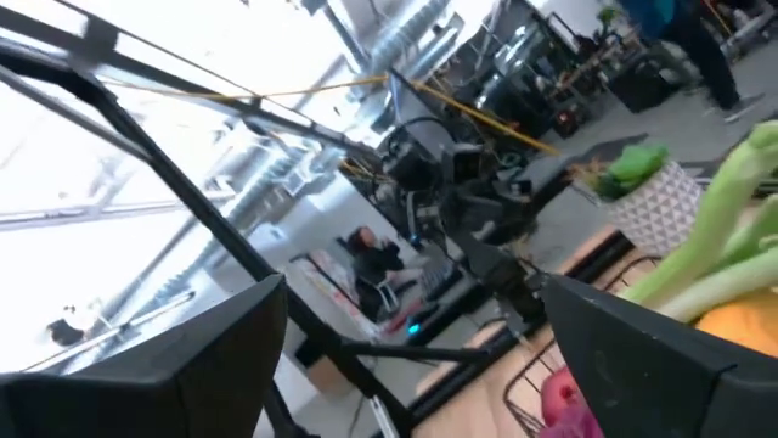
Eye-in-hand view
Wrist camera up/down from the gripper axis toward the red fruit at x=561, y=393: down
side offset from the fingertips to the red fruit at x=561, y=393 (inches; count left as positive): -6
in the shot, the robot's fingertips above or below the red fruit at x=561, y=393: above
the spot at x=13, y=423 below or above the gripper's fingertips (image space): below
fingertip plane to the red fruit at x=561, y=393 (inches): 8
